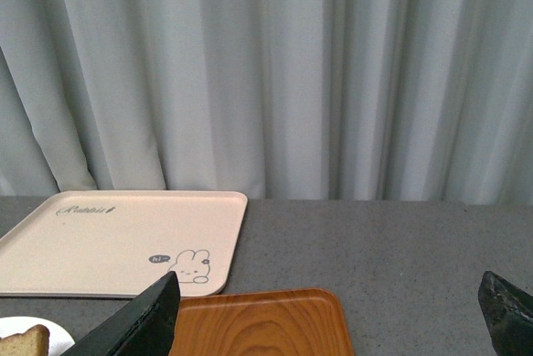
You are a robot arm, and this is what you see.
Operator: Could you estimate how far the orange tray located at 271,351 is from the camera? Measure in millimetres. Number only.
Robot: 407
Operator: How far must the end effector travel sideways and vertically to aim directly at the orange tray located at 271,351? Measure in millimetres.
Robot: left by 31 / down by 283
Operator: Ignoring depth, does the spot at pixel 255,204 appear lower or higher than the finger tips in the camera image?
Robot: higher
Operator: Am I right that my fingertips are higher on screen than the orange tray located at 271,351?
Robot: yes
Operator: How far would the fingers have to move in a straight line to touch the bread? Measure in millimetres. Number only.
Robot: 378
